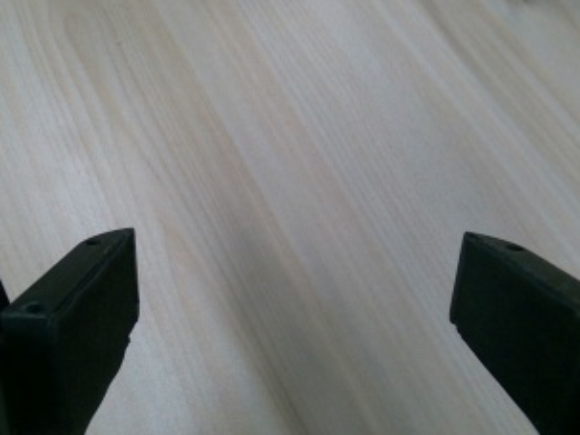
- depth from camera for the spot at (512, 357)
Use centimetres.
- The depth of the spot at (512, 357) is 8.2 centimetres.
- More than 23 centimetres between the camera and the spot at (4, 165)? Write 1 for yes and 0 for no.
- 0
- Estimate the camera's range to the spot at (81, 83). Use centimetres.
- Measured from the camera, the spot at (81, 83) is 17.0 centimetres away.
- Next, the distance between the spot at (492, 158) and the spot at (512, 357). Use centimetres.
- Measured point to point, the spot at (492, 158) and the spot at (512, 357) are 10.4 centimetres apart.
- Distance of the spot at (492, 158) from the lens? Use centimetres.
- The range from the camera to the spot at (492, 158) is 16.7 centimetres.
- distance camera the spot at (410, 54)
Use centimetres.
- Seen from the camera, the spot at (410, 54) lies at a depth of 17.4 centimetres.
